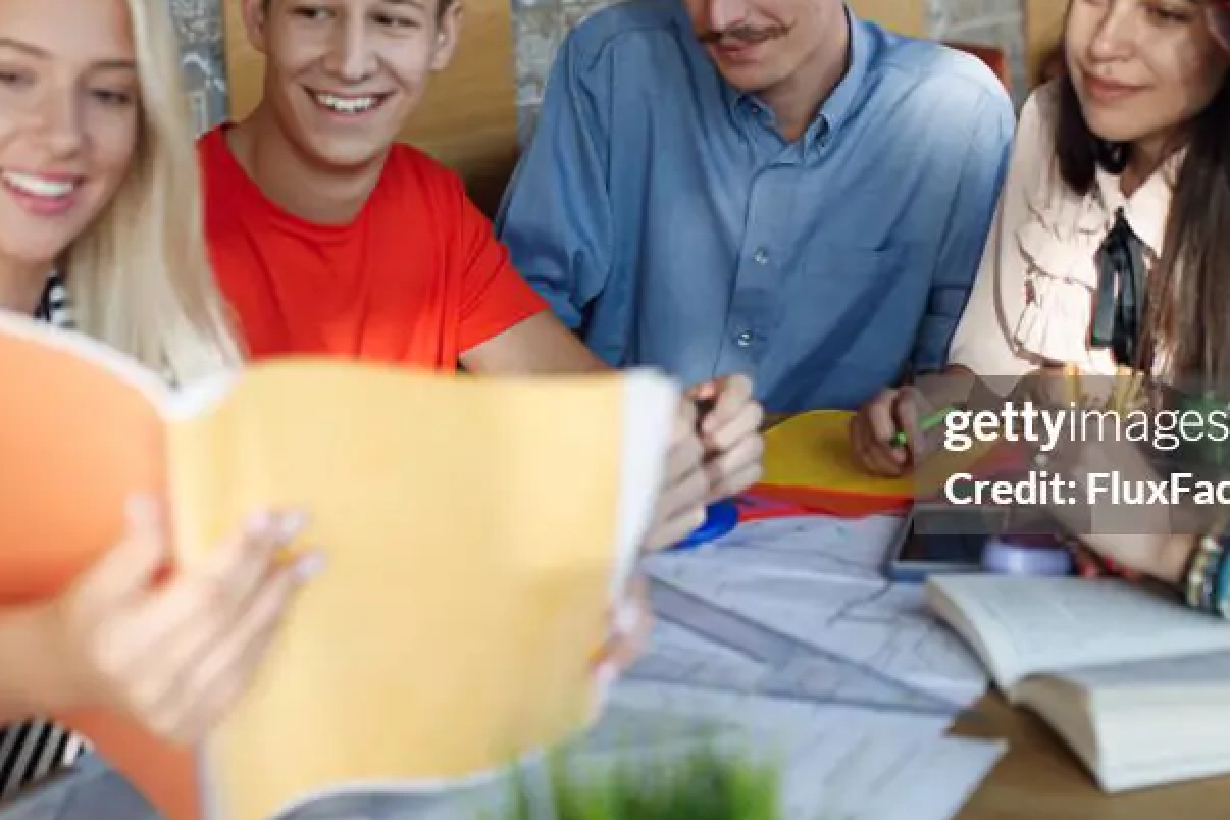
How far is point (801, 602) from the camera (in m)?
1.544
